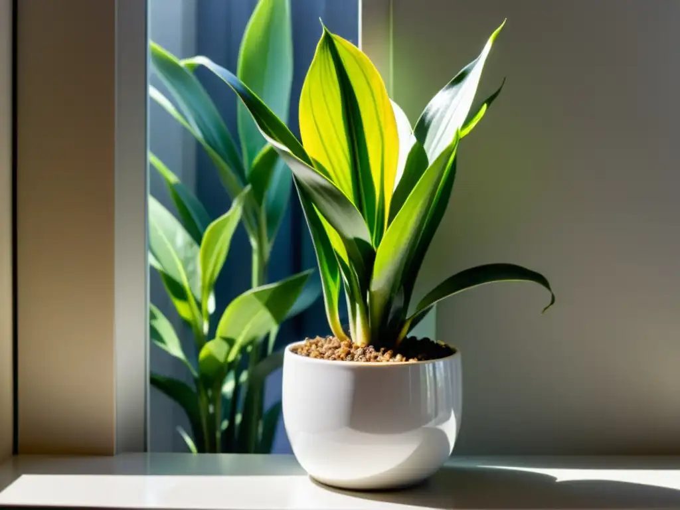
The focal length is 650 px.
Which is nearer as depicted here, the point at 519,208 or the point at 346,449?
the point at 346,449

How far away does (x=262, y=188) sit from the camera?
0.79 m

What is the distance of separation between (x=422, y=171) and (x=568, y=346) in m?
0.29

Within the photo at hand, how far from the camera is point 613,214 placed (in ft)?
2.42

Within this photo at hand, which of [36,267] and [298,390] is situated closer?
[298,390]

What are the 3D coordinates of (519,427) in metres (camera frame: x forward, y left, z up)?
(0.74, -0.21, -0.20)

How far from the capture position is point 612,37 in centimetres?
73

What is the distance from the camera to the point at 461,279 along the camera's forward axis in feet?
2.01

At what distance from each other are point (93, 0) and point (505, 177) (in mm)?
498

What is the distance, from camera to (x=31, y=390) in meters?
0.72

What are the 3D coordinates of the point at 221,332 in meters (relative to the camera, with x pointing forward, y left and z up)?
(0.76, 0.14, -0.09)

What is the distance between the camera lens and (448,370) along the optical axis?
0.59 meters

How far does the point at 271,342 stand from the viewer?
792 millimetres

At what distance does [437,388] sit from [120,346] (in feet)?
1.20

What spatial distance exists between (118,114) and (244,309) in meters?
0.26

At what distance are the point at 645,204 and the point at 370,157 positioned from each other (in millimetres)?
341

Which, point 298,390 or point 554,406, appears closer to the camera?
point 298,390

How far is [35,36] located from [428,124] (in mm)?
443

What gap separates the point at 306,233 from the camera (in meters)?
0.79

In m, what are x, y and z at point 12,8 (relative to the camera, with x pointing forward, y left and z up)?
(0.71, 0.36, 0.27)

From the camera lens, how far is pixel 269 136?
566 millimetres
